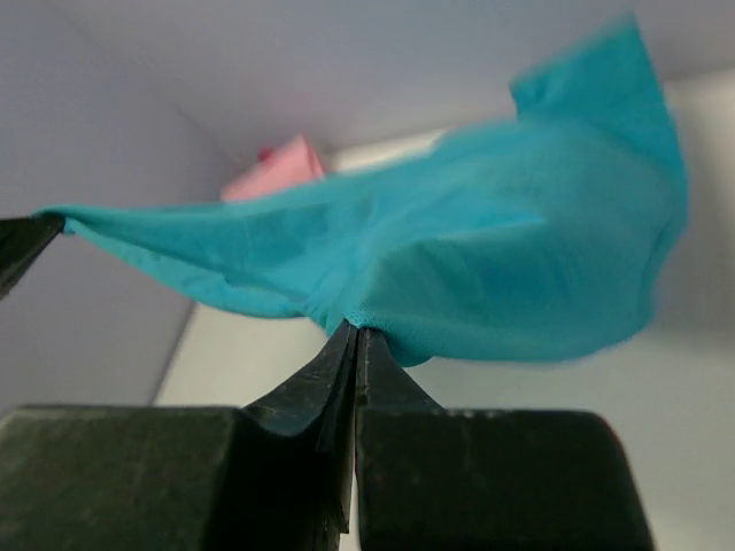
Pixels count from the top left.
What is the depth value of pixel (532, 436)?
Pixel (532, 436) sits 1.3 inches from the camera.
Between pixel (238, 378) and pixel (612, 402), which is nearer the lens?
Of pixel (238, 378) and pixel (612, 402), the one nearer the lens is pixel (612, 402).
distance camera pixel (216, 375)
The distance from the camera to pixel (216, 375) comes out to 30.8 inches.
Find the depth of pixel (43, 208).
The z-distance from the camera to pixel (43, 208) is 28.9 inches.
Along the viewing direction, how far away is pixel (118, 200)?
The distance from the camera to pixel (118, 200) is 32.9 inches.
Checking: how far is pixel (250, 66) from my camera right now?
The range from the camera to pixel (250, 66) is 29.5 inches.
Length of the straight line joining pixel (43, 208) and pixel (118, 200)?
A straight line from pixel (43, 208) to pixel (118, 200) would be 4.9 inches long.
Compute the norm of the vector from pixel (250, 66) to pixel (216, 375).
Measured point to point, pixel (250, 66) and pixel (216, 375) are 20.9 inches apart.
